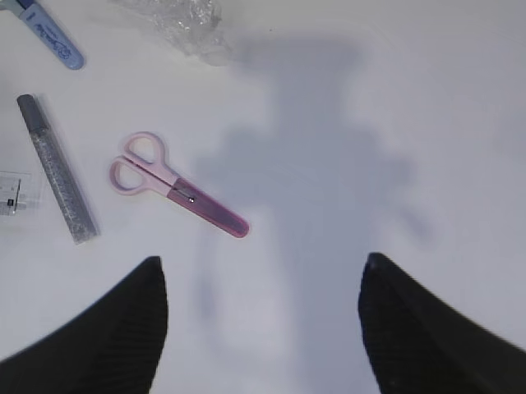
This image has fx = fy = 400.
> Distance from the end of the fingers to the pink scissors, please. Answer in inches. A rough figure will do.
9 in
